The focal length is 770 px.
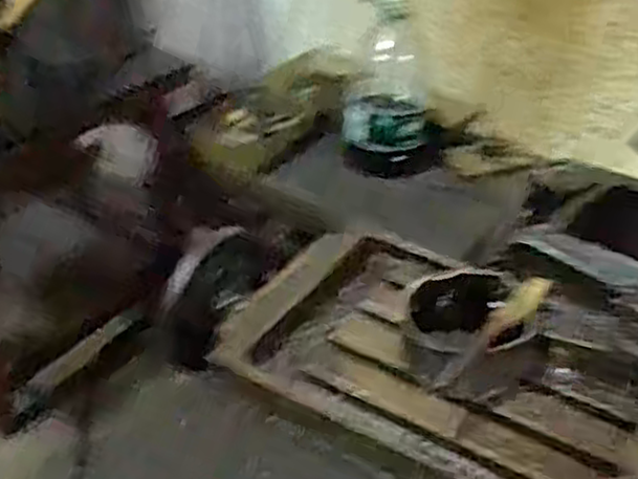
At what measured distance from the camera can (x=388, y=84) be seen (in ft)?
5.203

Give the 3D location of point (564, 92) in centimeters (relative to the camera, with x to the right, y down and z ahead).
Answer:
(54.6, -32.7, 169.0)

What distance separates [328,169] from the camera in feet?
5.967

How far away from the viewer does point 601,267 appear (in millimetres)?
761

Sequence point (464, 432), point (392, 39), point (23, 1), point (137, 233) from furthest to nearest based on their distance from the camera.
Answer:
point (137, 233), point (392, 39), point (23, 1), point (464, 432)

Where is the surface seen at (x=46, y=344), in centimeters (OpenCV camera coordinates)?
(-61.1, 23.7, 181.4)

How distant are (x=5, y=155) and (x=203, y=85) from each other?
1.566 ft

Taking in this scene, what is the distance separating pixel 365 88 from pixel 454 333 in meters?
1.015

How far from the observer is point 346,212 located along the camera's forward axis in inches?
71.23

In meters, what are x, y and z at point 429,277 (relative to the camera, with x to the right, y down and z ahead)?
(0.097, 0.033, 0.674)

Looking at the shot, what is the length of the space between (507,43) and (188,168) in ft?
2.632

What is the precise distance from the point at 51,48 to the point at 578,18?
1049 millimetres

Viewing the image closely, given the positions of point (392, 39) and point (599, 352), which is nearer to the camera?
point (599, 352)

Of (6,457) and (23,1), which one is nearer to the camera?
(23,1)

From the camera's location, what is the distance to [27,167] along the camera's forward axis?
1550 millimetres

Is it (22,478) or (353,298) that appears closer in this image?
(353,298)

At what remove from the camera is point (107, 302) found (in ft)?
6.050

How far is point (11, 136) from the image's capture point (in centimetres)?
148.4

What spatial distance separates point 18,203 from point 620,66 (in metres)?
1.273

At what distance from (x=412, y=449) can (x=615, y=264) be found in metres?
0.307

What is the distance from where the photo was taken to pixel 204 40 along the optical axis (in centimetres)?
230.9

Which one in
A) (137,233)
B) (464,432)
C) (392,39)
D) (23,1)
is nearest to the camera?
(464,432)

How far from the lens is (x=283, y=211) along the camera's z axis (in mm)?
1854
